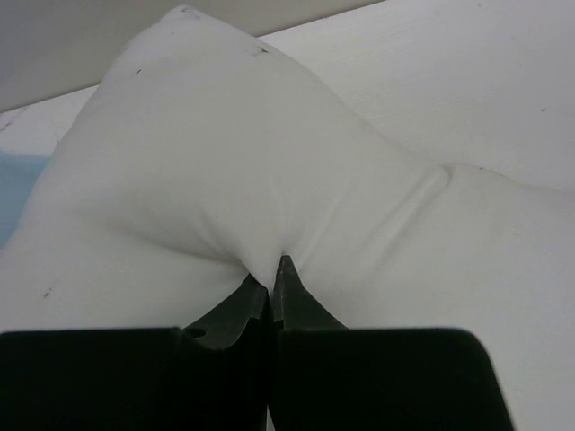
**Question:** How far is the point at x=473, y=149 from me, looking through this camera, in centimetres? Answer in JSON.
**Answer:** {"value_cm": 35.6}

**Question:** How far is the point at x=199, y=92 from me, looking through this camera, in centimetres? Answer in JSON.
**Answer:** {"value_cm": 18.9}

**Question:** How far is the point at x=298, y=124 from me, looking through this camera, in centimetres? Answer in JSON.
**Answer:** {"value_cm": 20.2}

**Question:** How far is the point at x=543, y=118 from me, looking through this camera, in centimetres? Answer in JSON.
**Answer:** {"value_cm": 35.3}

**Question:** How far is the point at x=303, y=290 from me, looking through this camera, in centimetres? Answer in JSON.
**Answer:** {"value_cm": 10.4}

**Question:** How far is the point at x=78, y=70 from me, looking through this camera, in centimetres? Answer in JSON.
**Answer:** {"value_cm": 41.3}

